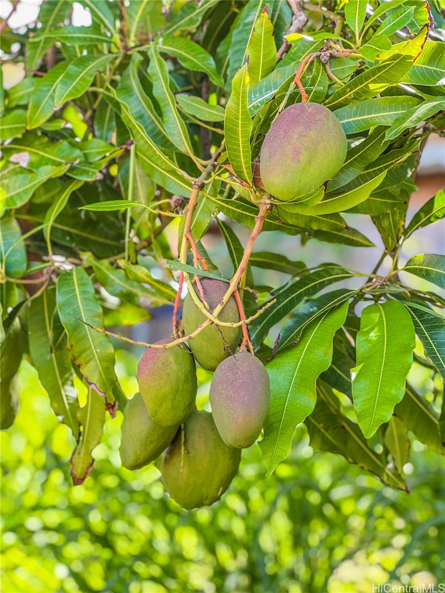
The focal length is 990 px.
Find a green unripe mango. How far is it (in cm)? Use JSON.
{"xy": [199, 463], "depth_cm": 113.0}
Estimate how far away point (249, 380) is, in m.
0.953
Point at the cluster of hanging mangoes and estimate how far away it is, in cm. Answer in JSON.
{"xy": [215, 346], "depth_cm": 101.0}
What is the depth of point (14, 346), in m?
1.448
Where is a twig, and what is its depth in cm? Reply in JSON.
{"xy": [178, 340], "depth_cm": 98.0}
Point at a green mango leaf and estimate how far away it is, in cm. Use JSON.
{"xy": [296, 384], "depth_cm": 104.7}
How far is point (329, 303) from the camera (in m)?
1.146
